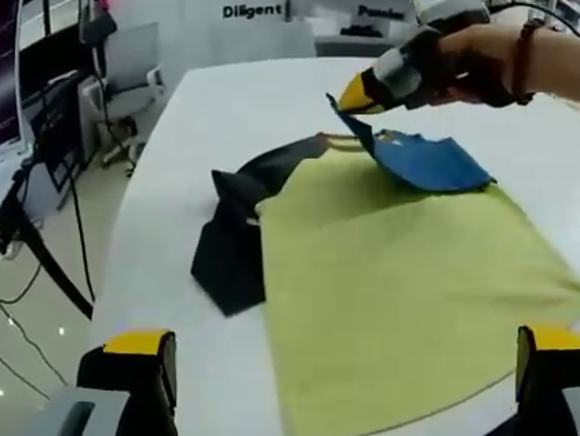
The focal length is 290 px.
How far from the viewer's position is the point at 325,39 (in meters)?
1.876

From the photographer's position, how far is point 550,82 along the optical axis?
140 mm

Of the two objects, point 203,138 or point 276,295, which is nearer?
point 276,295

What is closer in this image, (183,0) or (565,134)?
(565,134)

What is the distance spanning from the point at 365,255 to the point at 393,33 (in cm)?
250.0

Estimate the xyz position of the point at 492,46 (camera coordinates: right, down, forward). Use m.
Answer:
(0.159, -0.141, 0.165)

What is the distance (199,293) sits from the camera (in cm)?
27.0

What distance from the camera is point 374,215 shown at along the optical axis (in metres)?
0.329

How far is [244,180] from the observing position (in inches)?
14.00

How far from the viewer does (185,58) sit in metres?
2.220

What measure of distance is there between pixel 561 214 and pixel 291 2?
103.28 inches

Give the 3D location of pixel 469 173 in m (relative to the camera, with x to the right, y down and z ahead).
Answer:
(0.274, -0.068, 0.386)

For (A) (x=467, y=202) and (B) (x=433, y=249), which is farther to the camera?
(A) (x=467, y=202)

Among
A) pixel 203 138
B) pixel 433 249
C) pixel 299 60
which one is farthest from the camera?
pixel 299 60

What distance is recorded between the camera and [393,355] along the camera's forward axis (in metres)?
0.206

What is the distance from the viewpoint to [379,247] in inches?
11.56

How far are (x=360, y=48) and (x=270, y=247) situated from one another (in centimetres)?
263.8

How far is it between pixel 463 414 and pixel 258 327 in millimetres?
188

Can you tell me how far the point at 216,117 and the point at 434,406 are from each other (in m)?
0.599

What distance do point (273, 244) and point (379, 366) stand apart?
0.493ft

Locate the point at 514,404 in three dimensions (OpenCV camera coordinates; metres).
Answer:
(0.178, 0.165, 0.153)

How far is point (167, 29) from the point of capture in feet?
6.119

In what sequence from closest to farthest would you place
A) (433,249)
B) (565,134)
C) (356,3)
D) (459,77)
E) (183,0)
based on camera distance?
(459,77)
(433,249)
(565,134)
(183,0)
(356,3)
